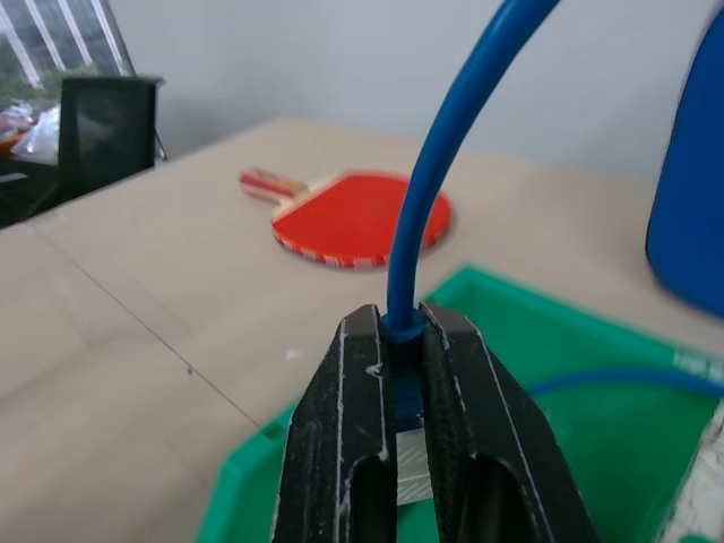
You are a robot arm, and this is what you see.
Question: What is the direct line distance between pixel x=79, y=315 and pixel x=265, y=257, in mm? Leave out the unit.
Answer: 162

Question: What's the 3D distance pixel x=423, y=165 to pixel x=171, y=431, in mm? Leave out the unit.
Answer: 250

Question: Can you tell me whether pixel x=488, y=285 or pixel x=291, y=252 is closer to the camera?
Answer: pixel x=488, y=285

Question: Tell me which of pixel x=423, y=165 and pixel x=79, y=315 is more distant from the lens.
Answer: pixel x=79, y=315

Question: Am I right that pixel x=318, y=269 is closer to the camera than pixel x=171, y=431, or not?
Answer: No

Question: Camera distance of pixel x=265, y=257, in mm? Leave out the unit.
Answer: 405

